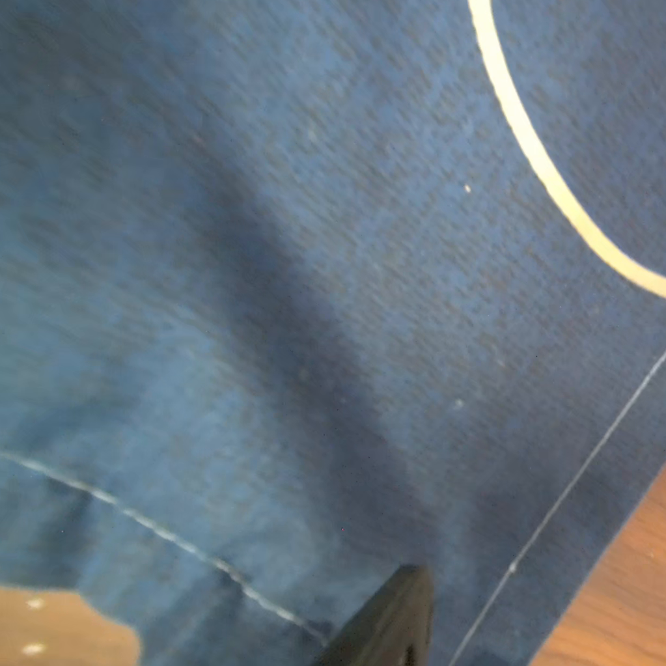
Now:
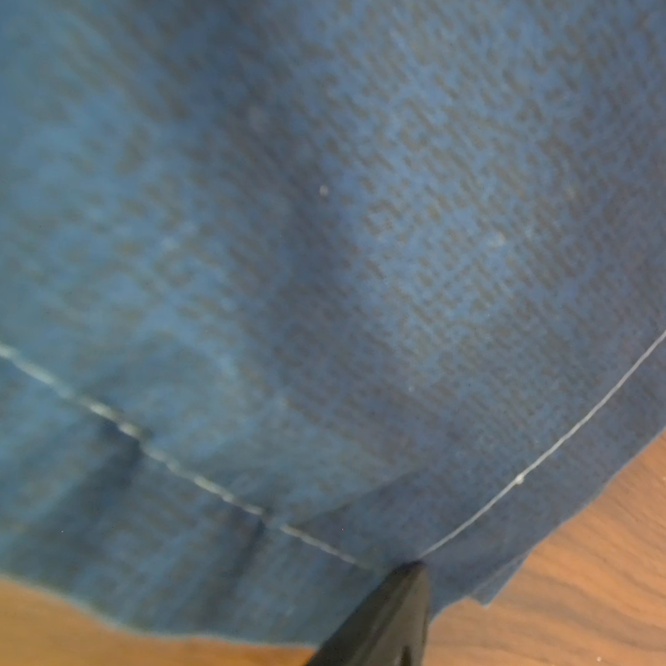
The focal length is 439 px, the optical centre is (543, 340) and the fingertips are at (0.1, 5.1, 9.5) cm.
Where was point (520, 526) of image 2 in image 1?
[523, 612]
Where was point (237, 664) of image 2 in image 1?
out of view
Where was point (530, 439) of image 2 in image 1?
[515, 535]
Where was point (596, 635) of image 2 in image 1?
out of view
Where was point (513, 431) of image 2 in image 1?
[501, 532]
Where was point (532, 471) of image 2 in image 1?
[522, 558]
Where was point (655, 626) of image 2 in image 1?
out of view
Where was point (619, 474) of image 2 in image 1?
[604, 556]
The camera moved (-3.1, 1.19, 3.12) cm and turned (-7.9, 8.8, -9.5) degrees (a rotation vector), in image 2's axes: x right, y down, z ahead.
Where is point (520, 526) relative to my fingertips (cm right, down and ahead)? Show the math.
In image 1: (523, 612)
Lens distortion: small
Corrected for the turn = (523, 612) rotated by (7.9, -8.8, 9.5) degrees = (420, 528)
Disparity in x = 420 - 520 = -100 px
Pixels from centre = 420 - 543 = -123 px
Depth = (focal length · move right - pixels from centre · move ahead) / disparity = (439 · (-3.1) - (-123) · 3.12) / (-100) = (-1360.9 - (-383.76)) / (-100) = -977.14 / (-100) = 9.8 cm
Right of the camera ≈ -0.5 cm
Down from the camera ≈ 3.9 cm
Offset = (right, down, depth) - fingertips = (-0.5, 3.9, 9.8) - (0.1, 5.1, 9.5) = (-0.6, -1.2, 0.3) cm
Would the fingertips close on that exact spot? maybe
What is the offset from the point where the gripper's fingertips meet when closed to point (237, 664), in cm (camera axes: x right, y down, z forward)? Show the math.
In image 1: out of view, so can't triangulate
Estimated depth ≈ 8.2 cm
Right of the camera ≈ -5.8 cm
Down from the camera ≈ 5.7 cm
Offset = (right, down, depth) - fingertips = (-5.8, 5.7, 8.2) - (0.1, 5.1, 9.5) = (-5.9, 0.6, -1.3) cm
Would the fingertips close on that exact spot? no
